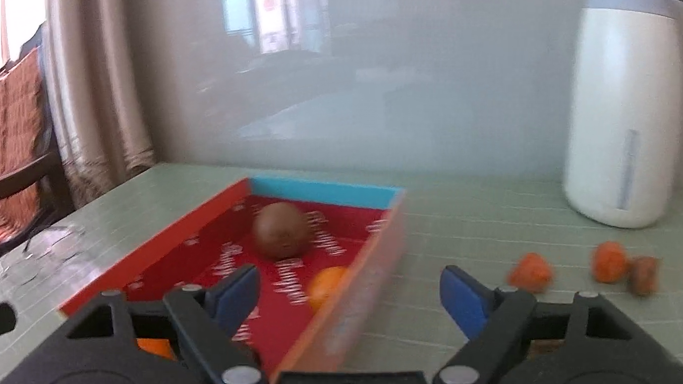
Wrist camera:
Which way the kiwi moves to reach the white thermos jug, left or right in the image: right.
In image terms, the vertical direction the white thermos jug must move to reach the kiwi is down.
